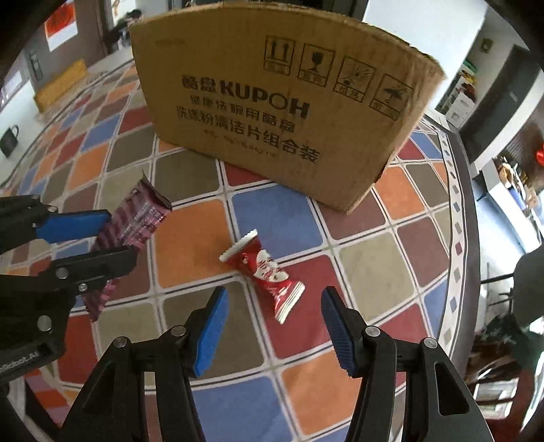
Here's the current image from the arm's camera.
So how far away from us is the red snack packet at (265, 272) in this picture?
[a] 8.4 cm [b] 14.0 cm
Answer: b
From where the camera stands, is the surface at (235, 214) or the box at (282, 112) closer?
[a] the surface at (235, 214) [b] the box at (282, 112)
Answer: b
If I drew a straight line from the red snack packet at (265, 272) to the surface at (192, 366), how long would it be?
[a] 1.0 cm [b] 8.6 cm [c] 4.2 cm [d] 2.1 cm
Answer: b
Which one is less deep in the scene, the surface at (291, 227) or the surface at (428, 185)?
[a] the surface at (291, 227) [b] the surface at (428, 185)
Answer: a
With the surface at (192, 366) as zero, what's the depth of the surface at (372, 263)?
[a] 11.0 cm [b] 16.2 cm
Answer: a
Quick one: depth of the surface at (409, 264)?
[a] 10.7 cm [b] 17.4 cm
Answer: b
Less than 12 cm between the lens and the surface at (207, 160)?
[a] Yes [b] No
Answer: b
